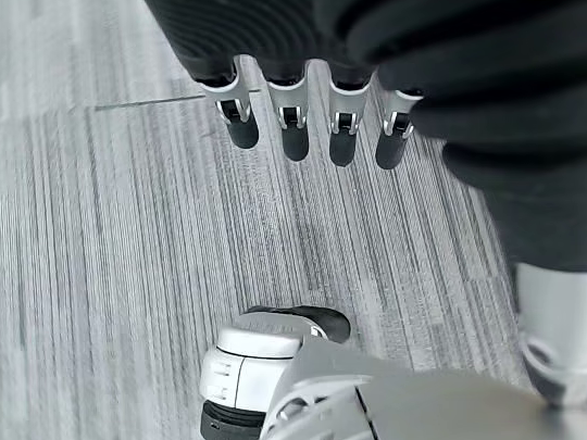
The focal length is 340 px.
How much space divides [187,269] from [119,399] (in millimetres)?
225

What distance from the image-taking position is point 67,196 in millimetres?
624

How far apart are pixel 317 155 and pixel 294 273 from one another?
0.23 metres

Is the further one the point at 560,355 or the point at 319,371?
the point at 319,371

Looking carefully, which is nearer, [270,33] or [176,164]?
[270,33]

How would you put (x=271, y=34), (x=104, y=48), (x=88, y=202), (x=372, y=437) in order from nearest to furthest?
(x=271, y=34) → (x=372, y=437) → (x=88, y=202) → (x=104, y=48)

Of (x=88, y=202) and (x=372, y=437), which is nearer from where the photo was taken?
(x=372, y=437)

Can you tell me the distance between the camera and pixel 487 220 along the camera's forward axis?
0.62 metres

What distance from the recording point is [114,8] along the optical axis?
0.72 meters

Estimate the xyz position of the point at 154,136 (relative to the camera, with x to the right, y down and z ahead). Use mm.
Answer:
(-254, -152, 654)

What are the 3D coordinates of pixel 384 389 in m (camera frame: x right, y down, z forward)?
(0.036, 0.067, 0.128)

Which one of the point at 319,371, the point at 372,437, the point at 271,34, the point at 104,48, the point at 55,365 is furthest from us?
the point at 104,48

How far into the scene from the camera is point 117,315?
1.881 ft

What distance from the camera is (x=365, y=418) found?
4.48 inches

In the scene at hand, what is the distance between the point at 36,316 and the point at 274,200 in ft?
1.41

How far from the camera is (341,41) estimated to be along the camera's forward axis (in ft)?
0.23

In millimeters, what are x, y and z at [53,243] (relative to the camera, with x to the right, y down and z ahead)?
(-404, 42, 602)

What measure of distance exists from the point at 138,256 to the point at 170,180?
145mm

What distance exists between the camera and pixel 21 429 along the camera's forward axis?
529 mm

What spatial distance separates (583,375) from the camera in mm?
85

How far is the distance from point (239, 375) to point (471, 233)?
52.3 centimetres

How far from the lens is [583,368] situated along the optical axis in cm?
8.3

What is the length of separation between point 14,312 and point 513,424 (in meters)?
0.71
